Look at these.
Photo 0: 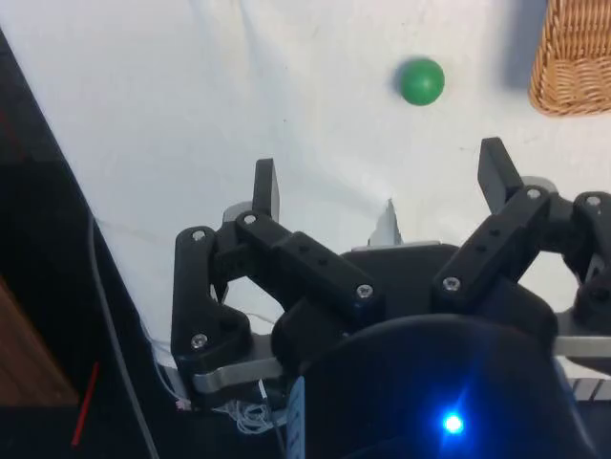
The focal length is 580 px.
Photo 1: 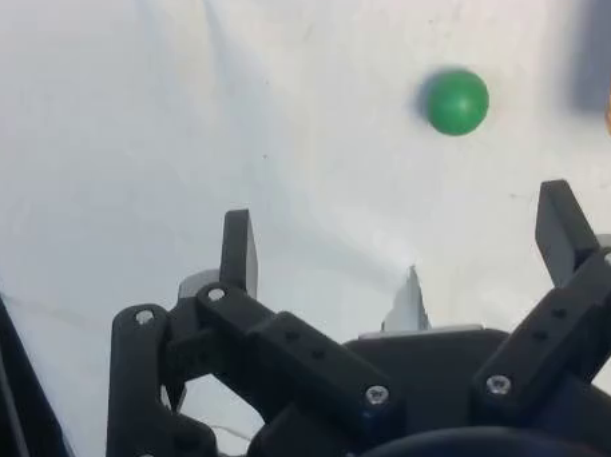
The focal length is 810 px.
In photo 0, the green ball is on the right.
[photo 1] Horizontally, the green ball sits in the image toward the right.
